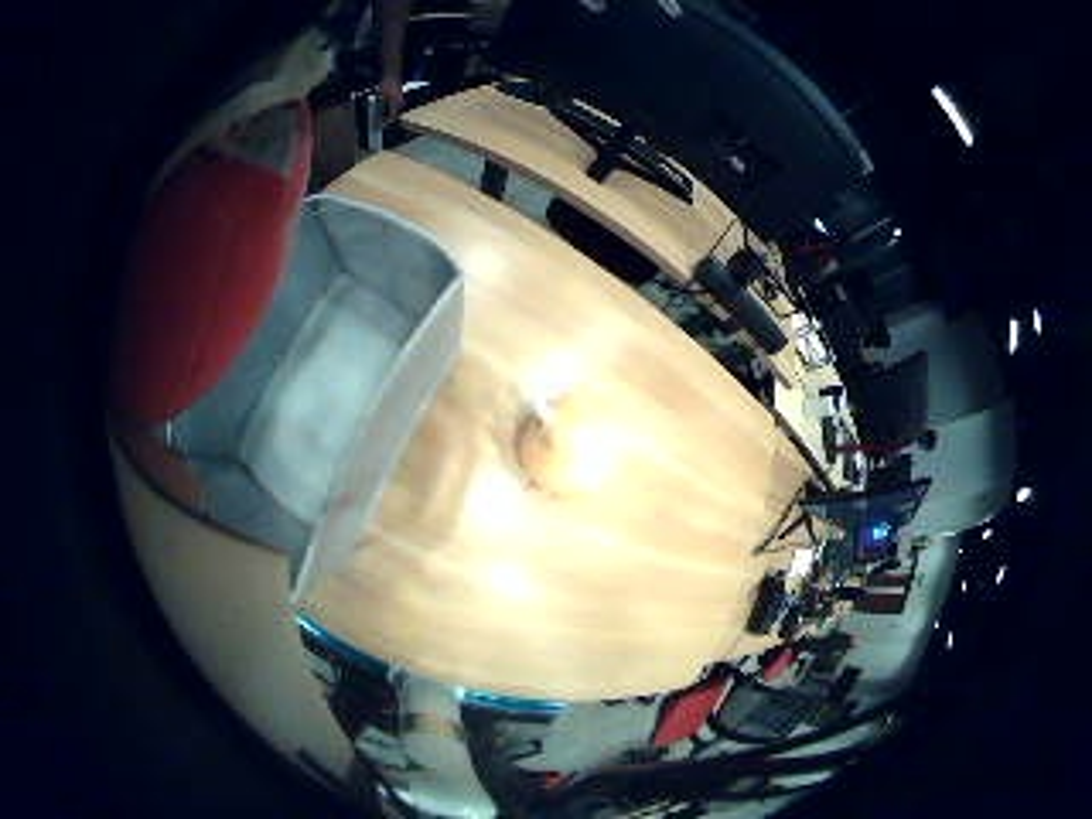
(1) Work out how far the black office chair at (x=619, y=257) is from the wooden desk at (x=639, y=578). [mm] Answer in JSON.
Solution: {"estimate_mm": 916}
